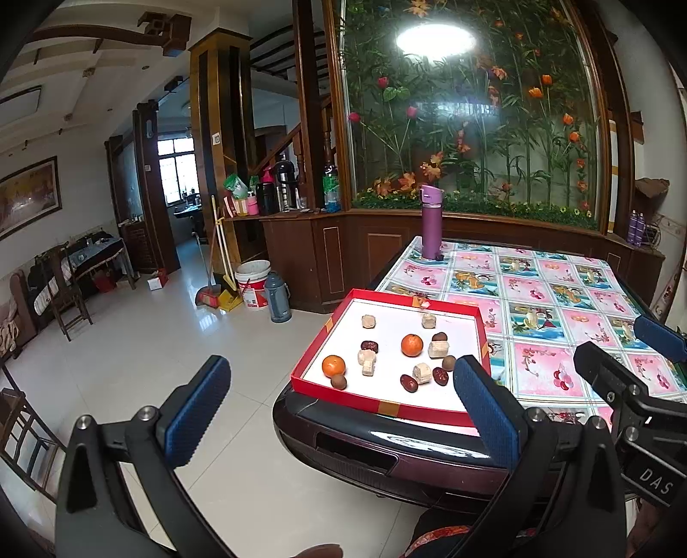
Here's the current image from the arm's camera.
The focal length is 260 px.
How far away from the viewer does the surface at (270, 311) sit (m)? 1.86 meters
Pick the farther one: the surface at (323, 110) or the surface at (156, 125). The surface at (156, 125)
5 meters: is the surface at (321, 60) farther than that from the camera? No
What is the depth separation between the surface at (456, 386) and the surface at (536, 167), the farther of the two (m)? 1.05 meters
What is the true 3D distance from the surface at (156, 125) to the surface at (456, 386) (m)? 4.06 meters
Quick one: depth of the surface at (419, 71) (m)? 1.16 meters
